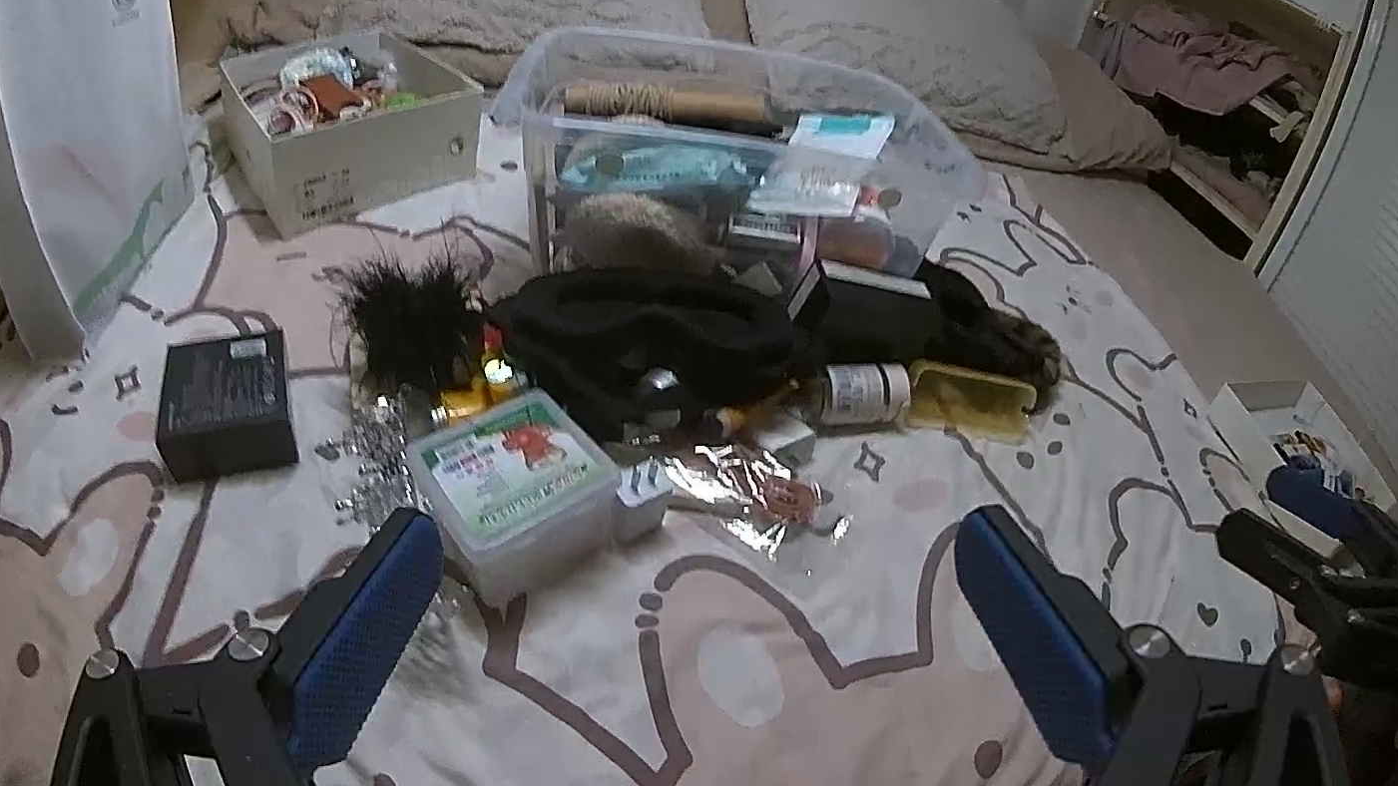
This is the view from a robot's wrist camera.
**The white plug — depth? I need it in inches. Format: JSON**
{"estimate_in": 13.8}

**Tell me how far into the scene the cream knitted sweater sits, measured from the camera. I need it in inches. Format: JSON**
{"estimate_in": null}

**Where in the image do you see a black box, and how far from the camera (in inches)? Format: JSON**
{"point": [227, 402], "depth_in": 12.5}

**Point to a yellow tray. Format: JSON**
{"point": [969, 412]}

